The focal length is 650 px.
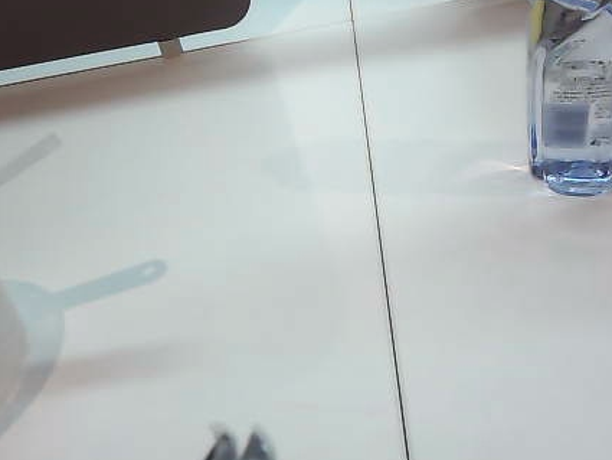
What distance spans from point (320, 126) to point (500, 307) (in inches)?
9.26

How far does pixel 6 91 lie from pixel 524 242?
1.983 ft

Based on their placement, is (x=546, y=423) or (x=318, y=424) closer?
(x=546, y=423)

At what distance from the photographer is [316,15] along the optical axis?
28.01 inches

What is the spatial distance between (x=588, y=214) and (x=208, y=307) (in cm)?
21.5

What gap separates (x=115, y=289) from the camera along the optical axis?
39.9 centimetres

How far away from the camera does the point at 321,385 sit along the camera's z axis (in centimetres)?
30.6

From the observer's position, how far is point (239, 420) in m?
0.302

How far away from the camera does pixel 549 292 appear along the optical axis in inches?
12.64

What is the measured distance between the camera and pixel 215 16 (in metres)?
0.668

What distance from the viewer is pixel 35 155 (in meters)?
0.575

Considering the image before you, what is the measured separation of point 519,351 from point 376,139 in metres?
0.218

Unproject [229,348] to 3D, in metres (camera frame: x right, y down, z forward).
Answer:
(-0.039, 0.060, 0.338)

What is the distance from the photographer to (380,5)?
2.274 ft

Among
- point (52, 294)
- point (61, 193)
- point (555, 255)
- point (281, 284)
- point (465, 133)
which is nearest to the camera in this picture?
point (555, 255)

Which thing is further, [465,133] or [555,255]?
[465,133]

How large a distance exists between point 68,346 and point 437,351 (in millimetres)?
201

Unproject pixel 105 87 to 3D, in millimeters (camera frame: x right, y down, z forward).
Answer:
(-208, -148, 672)

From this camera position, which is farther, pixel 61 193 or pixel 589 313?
pixel 61 193

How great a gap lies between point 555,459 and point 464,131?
254 mm

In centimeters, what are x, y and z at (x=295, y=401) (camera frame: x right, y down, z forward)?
(-0.5, 7.8, 30.3)

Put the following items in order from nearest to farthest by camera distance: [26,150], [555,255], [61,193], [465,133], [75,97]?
[555,255] < [465,133] < [61,193] < [26,150] < [75,97]

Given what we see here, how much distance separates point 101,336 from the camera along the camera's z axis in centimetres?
36.7
